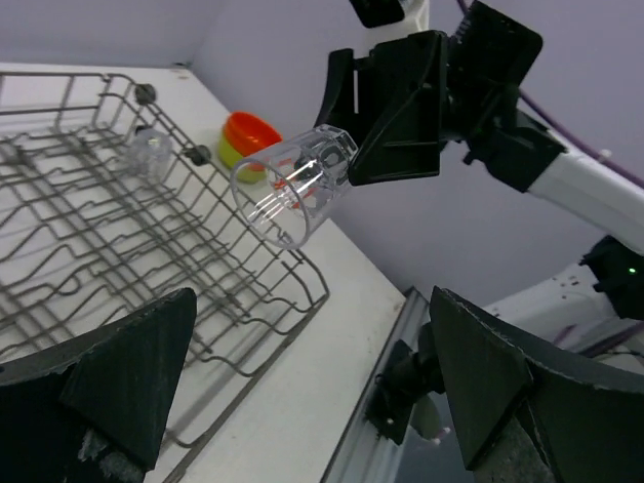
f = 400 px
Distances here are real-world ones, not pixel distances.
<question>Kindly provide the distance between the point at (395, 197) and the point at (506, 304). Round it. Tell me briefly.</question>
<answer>About 15 in, straight-line.</answer>
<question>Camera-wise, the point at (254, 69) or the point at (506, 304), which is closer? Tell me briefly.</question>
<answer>Going with the point at (506, 304).</answer>
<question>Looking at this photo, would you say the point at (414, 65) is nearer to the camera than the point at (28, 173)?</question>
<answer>Yes</answer>
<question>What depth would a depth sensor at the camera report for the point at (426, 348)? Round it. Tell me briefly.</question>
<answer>Maybe 23 in.</answer>
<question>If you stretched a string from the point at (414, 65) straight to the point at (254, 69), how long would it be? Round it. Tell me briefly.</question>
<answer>Best guess: 28 in.</answer>
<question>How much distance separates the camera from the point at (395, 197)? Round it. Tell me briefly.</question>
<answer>The point at (395, 197) sits about 34 in away.</answer>
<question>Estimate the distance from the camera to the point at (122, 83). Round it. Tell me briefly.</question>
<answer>Its depth is about 28 in.</answer>
